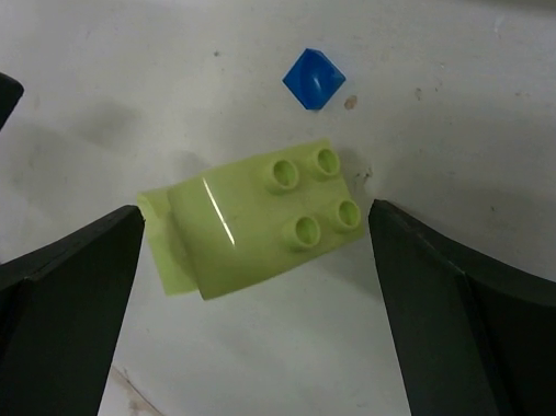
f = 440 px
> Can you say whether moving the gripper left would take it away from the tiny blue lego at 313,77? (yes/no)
Yes
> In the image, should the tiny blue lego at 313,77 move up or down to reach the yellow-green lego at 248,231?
Down
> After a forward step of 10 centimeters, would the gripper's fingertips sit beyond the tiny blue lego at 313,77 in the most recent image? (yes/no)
Yes
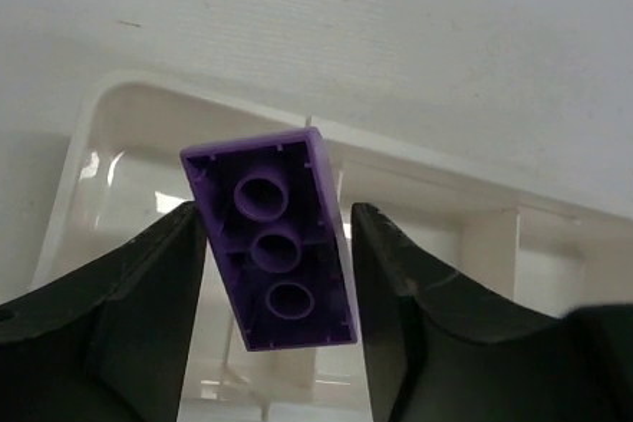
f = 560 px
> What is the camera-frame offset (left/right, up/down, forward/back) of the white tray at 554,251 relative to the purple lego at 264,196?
Right: 14.1 centimeters, then down: 4.1 centimeters, then forward: 15.1 centimeters
